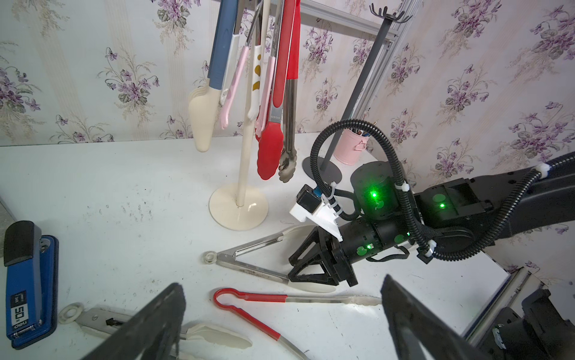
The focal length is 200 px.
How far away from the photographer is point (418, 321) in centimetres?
7.1

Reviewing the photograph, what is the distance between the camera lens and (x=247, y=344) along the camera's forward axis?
29.8 centimetres

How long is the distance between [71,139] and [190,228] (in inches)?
15.64

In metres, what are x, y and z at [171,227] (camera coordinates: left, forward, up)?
(0.226, 0.404, -0.094)

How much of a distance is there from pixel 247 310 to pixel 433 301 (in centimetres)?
39.9

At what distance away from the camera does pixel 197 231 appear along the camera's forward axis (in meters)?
0.413

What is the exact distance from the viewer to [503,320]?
0.432 m

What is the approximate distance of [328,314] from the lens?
1.188 feet

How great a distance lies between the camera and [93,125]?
50.8cm

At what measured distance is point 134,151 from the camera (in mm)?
526

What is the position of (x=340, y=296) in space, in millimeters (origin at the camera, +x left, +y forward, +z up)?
(-110, 391, -215)

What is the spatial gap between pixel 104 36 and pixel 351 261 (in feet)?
2.098

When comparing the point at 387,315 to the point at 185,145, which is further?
the point at 185,145

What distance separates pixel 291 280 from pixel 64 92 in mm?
615

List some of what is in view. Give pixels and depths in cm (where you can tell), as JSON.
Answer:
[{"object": "table", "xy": [124, 187], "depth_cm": 44.3}, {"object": "blue-and-black stapler", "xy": [28, 280]}]

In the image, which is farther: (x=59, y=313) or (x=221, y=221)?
(x=221, y=221)

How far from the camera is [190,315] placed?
1.023ft

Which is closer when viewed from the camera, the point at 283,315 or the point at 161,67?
the point at 283,315
